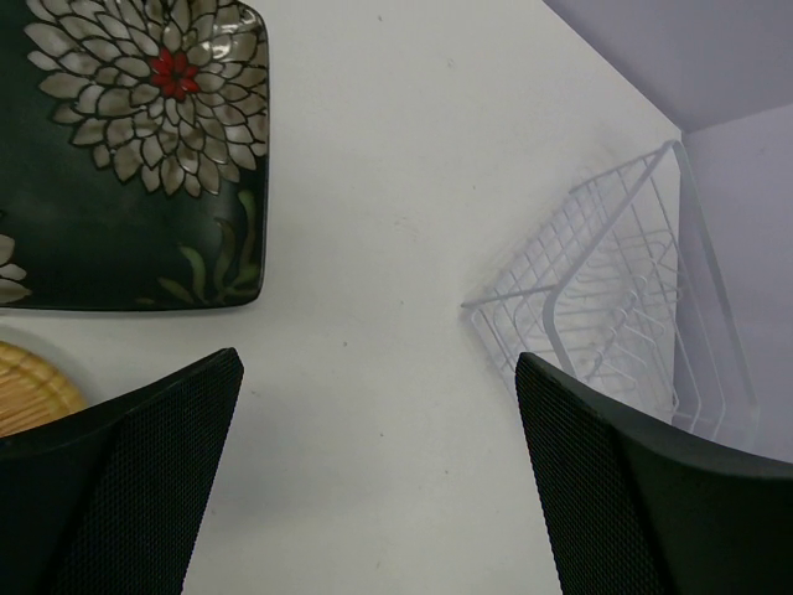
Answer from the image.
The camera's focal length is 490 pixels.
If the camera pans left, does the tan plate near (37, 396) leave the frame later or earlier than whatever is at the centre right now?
Later.

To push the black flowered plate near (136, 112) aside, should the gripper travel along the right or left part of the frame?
Left.

